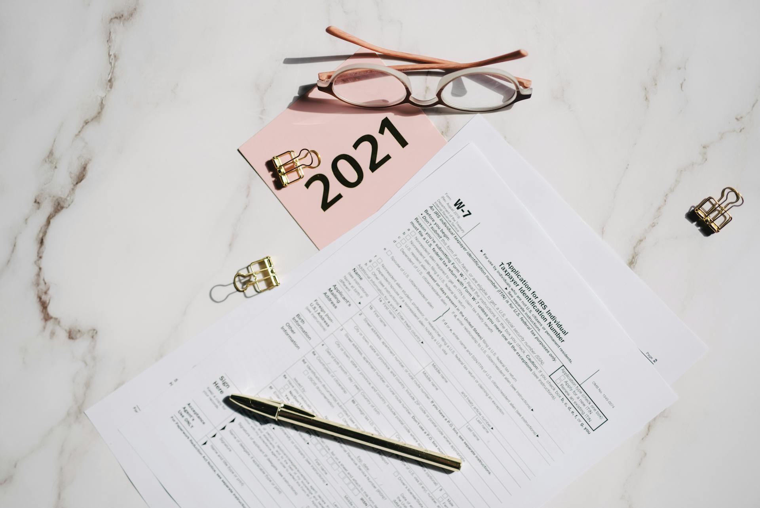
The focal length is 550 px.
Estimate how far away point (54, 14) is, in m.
0.35
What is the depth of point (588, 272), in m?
0.35
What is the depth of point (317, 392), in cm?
34.5
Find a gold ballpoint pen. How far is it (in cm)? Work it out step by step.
Pixel: (343, 430)
Endpoints: (229, 396), (460, 467)
Apparent span = √((460 - 229)² + (467 - 396)²) = 242 px
Real span ≈ 14.7 cm
Depth = focal length · real span / apparent span = 550 · 14.7 / 242 = 33.4 cm
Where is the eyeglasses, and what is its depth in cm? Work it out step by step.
Pixel: (447, 90)
Endpoints: (320, 75), (531, 89)
Apparent span = √((531 - 320)² + (89 - 75)²) = 211 px
Real span ≈ 13.4 cm
Depth = focal length · real span / apparent span = 550 · 13.4 / 211 = 34.9 cm
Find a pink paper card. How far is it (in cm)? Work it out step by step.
Pixel: (344, 157)
Endpoints: (265, 182), (436, 128)
Apparent span = √((436 - 265)² + (182 - 128)²) = 179 px
Real span ≈ 11.2 cm
Depth = focal length · real span / apparent span = 550 · 11.2 / 179 = 34.4 cm
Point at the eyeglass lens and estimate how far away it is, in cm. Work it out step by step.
Pixel: (369, 87)
Endpoints: (333, 84), (406, 92)
Apparent span = √((406 - 333)² + (92 - 84)²) = 73 px
Real span ≈ 4.6 cm
Depth = focal length · real span / apparent span = 550 · 4.6 / 73 = 34.7 cm
